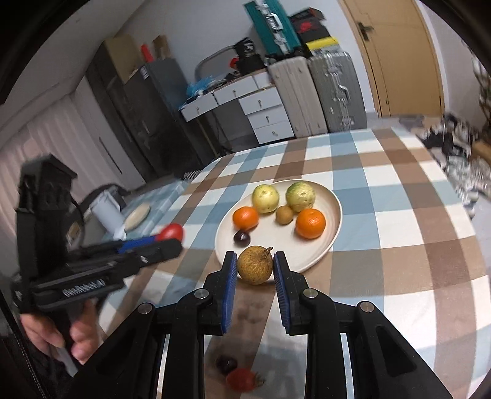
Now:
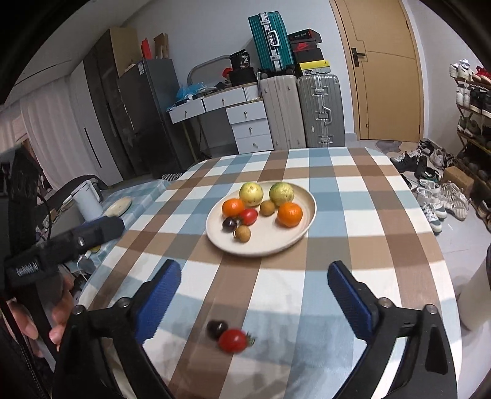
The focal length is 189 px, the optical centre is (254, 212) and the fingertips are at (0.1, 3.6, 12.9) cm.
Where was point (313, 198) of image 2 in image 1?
[337, 199]
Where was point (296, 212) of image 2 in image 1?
[317, 222]
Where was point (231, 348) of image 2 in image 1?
[237, 389]
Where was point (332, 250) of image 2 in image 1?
[362, 269]
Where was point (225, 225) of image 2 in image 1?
[236, 239]
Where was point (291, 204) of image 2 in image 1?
[311, 211]
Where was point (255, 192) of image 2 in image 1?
[269, 197]
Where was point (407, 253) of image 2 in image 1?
[448, 267]
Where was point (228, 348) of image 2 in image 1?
[234, 389]
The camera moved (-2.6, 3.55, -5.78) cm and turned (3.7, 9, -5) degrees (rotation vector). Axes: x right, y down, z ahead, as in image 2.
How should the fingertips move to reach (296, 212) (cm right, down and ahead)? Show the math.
In image 1: (317, 222)
Lens distortion: small
Without the rotation = (317, 222) rotated by (-3.7, -9, 5) degrees = (284, 238)
Disparity in y = 238 - 212 = 26 px
Pixels from centre = 238 - 212 = 26 px
Depth = (focal length * move down - pixels from centre * move ahead) / disparity = (189 * 3.55 - 26 * (-5.78)) / 26 = (670.95 - (-150.28)) / 26 = 821.23 / 26 = 31.6 cm
Right of the camera = (x - centre x) * depth / focal length = (296 - 254) * 31.6 / 189 = 7.0 cm
Down from the camera = (y - centre y) * depth / focal length = (212 - 212) * 31.6 / 189 = 0.0 cm
From the fingertips = (right, down, depth) - fingertips = (7.0, 0.0, 31.6) - (0.1, 3.6, 12.9) = (6.9, -3.6, 18.7) cm
Between the fingers? no
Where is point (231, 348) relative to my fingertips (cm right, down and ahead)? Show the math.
In image 1: (237, 389)
Lens distortion: too large to triangulate
Estimated depth: about 16.8 cm
Right of the camera: about -2.5 cm
Down from the camera: about 15.1 cm
From the fingertips = (right, down, depth) - fingertips = (-2.5, 15.1, 16.8) - (0.1, 3.6, 12.9) = (-2.6, 11.5, 3.9) cm
Between the fingers? no
